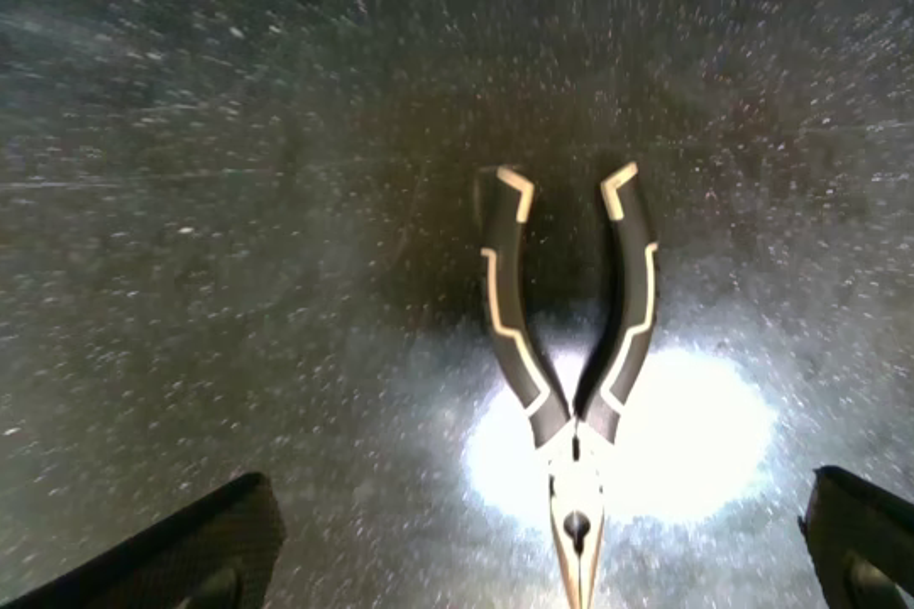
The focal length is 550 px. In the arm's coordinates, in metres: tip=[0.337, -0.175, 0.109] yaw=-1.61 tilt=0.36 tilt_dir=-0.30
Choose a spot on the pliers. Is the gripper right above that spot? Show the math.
Pliers: at (571, 430)
Spot straight below the gripper: (522, 383)
Offset right in the picture: about 0.018 m
Offset up in the picture: about -0.021 m
Picture right, in the arm's axes = (cos(yaw), sin(yaw)) = (cos(-1.61), sin(-1.61)) = (-0.039, -0.999)
Picture up, in the arm's axes = (-sin(yaw), cos(yaw)) = (0.999, -0.039)
Move = offset right * picture right + offset up * picture up = 0.018 * (-0.039, -0.999) + (-0.021) * (0.999, -0.039) = (-0.022, -0.017) m
New position = tip + move = (0.337, -0.175) + (-0.022, -0.017) = (0.315, -0.192) m
Distance to move = sqrt((-0.022)^2 + (-0.017)^2) = 0.028 m
Lined up (within 0.02 m)? 0.028 >= 0.02, so no
